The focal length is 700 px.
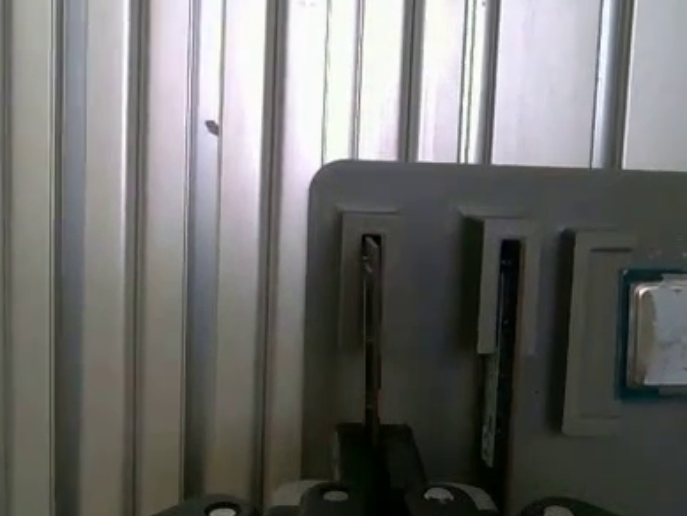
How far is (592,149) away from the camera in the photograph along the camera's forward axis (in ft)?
0.681

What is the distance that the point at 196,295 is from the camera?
20.8 centimetres

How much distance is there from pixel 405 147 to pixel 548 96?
0.044 m

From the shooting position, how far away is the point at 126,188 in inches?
8.02

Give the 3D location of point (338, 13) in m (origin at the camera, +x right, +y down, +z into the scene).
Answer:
(-0.002, -0.071, 0.201)

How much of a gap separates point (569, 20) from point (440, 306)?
9.1cm

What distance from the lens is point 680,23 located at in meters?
0.205

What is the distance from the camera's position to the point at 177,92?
20.2cm

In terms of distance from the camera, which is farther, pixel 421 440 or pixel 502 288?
pixel 421 440

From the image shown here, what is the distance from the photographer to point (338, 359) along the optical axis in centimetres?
20.2

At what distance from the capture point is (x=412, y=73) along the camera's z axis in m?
0.204

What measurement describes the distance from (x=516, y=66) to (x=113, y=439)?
164 millimetres

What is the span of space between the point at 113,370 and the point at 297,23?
116mm

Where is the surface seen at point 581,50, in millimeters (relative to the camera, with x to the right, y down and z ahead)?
(69, -60, 205)

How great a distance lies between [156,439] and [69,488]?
3.2 centimetres

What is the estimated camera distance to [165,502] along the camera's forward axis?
0.213 m

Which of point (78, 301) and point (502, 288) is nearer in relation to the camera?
point (502, 288)

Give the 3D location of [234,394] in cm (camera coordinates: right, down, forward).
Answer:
(-3.3, 4.1, 21.1)

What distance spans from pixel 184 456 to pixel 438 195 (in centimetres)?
11.0

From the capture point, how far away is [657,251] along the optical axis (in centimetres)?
19.9
